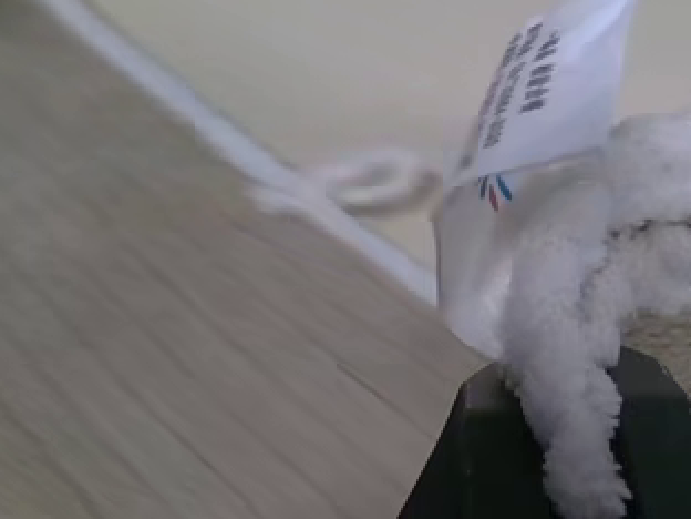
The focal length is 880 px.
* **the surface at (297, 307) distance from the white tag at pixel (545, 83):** 0.115 m
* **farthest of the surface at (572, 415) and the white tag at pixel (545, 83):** the white tag at pixel (545, 83)
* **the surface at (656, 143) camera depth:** 0.091 m
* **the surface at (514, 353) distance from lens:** 0.074 m
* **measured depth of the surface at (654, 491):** 0.060 m
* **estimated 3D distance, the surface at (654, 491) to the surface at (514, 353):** 0.018 m
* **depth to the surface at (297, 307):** 0.221 m
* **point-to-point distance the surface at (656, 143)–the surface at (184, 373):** 0.145 m
